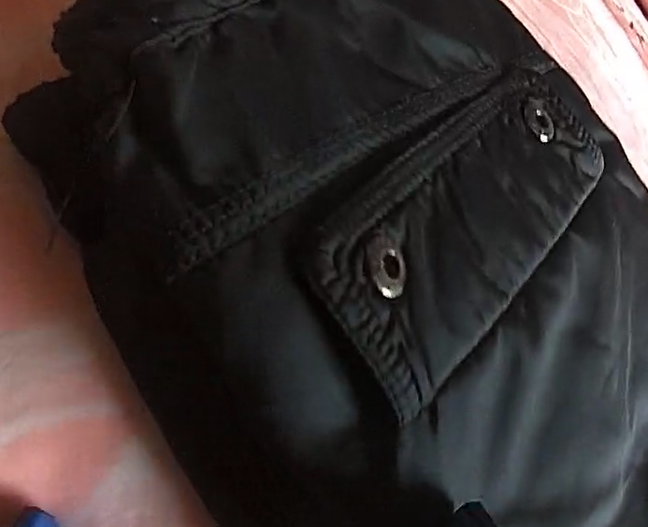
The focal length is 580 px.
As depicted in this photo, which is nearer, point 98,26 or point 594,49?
point 98,26

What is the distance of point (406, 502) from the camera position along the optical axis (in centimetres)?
10.5

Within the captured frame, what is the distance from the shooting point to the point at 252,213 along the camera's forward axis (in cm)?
10.4

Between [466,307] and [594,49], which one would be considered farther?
[594,49]

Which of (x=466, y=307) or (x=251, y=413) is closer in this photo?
(x=251, y=413)

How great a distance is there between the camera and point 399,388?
4.18 inches

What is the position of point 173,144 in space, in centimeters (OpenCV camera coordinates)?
(-2.7, -2.2, 10.1)

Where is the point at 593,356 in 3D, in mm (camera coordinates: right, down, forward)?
(74, 22, 143)

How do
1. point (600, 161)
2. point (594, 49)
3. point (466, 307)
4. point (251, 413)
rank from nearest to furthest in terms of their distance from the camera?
point (251, 413), point (466, 307), point (600, 161), point (594, 49)

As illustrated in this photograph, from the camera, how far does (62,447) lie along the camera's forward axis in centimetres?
10.1

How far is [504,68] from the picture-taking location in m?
0.154

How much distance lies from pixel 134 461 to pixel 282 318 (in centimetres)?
4.4

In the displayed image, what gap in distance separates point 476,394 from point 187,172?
0.075m

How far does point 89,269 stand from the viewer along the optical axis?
0.370 ft

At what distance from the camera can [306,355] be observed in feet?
0.334

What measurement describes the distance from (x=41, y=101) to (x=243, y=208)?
0.174 feet

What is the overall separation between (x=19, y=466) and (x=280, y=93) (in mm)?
92

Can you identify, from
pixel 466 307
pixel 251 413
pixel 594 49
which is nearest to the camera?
pixel 251 413

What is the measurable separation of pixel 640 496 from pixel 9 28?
228 millimetres

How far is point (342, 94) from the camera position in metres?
0.122

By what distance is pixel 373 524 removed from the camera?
3.97 inches

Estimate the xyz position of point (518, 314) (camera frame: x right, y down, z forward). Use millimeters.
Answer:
(46, 11, 129)

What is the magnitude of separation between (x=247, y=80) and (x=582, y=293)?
0.328 feet
